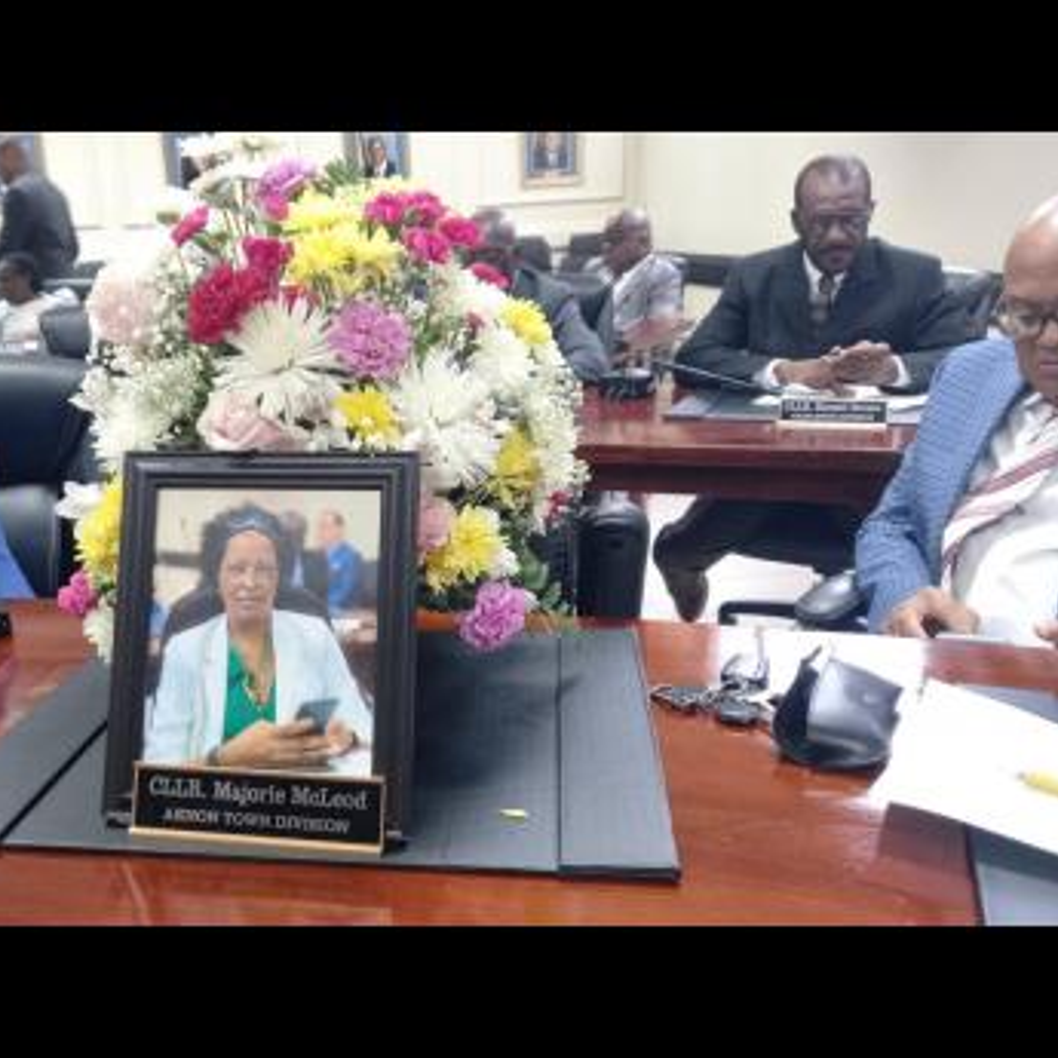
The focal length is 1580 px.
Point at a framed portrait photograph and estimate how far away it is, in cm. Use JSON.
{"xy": [265, 621], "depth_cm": 148.5}
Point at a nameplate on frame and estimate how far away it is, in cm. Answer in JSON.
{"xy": [259, 808], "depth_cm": 147.0}
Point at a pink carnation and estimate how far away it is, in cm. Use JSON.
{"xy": [240, 424], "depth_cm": 149.9}
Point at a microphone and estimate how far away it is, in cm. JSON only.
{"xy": [716, 378], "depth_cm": 318.5}
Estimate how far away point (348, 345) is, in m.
1.51
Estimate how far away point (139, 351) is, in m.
1.58
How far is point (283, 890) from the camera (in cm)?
142.7
